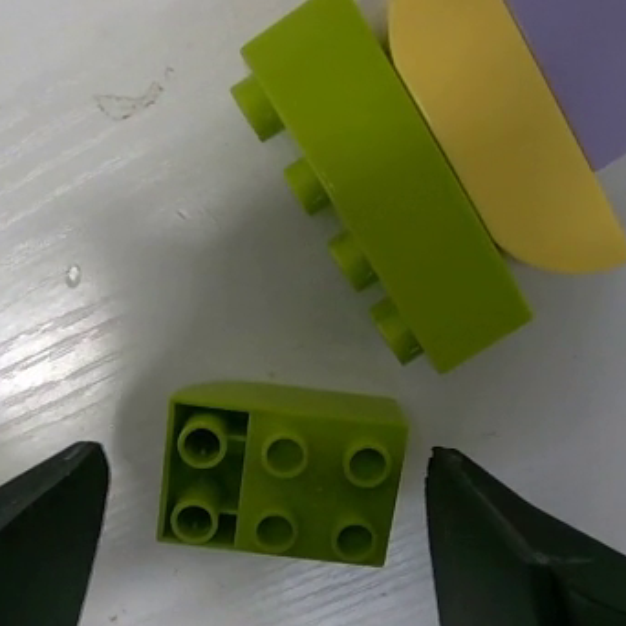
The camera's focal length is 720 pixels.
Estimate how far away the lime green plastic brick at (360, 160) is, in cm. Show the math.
True size: about 6.2 cm
Edges: (278, 22), (475, 351)
Size in pixels = sqrt((475 - 278)^2 + (351 - 22)^2) = 383 px
Distance from the camera = focal length * true size / size in pixels = 720 * 6.2 / 383 = 11.7 cm
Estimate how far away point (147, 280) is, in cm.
15.2
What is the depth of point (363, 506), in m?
0.143
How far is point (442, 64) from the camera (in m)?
0.113
